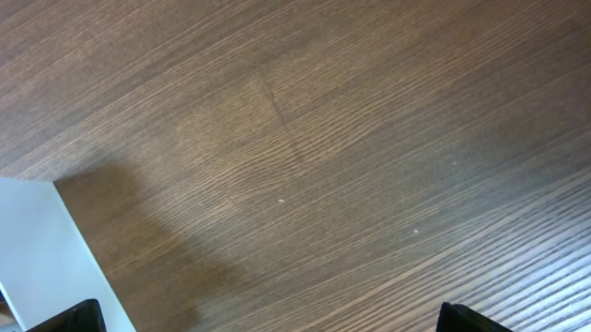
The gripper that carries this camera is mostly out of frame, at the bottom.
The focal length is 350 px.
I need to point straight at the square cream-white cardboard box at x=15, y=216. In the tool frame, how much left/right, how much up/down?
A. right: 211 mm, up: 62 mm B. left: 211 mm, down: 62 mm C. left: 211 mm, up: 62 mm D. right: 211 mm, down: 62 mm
B. left: 211 mm, down: 62 mm
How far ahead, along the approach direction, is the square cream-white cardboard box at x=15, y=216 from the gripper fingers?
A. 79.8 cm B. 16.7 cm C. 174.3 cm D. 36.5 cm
B. 16.7 cm
